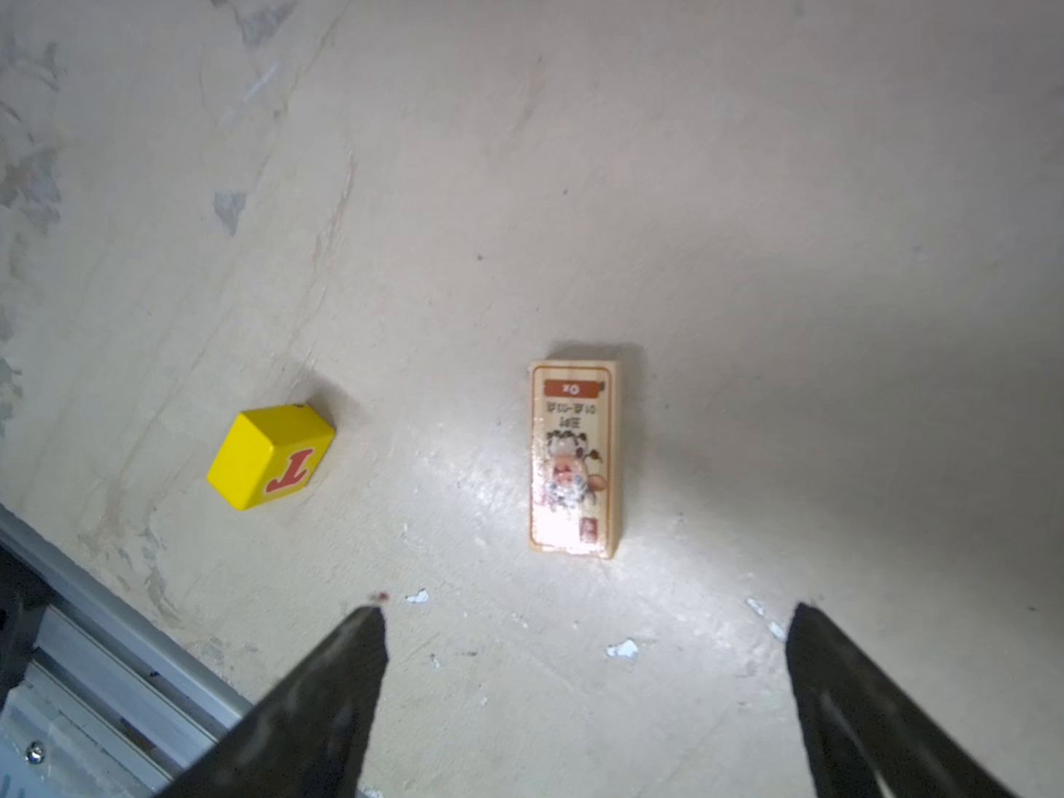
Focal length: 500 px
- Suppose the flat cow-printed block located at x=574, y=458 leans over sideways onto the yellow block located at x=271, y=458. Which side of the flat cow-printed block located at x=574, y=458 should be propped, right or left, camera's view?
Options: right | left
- left
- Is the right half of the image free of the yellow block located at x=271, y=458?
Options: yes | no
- yes
